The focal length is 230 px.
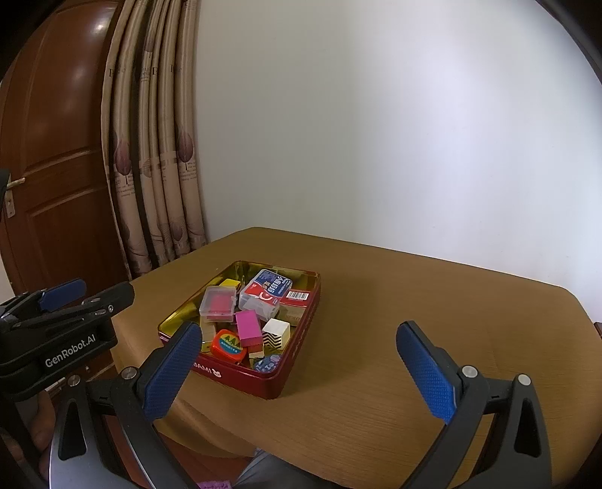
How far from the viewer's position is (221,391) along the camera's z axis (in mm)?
249

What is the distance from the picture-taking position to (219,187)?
0.985 metres

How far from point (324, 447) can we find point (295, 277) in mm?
308

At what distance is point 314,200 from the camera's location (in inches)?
30.24

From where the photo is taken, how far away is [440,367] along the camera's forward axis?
0.069 metres

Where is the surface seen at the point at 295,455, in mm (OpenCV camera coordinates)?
(-1, 203, 172)

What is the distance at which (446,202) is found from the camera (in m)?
0.528

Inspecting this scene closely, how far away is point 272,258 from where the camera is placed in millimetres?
617

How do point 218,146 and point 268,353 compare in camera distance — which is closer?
point 268,353

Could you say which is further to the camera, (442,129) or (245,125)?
(245,125)

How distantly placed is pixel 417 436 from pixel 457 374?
0.673ft

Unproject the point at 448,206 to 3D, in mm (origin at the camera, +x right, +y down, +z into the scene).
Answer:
(412, -134, 526)

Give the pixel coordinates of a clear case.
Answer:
(218, 305)

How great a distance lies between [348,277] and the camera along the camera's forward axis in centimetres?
50.9

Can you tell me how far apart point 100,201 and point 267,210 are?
0.711 meters

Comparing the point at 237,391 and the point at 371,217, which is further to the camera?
the point at 371,217

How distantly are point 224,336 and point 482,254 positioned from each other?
65.8cm

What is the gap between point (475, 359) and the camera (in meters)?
0.248
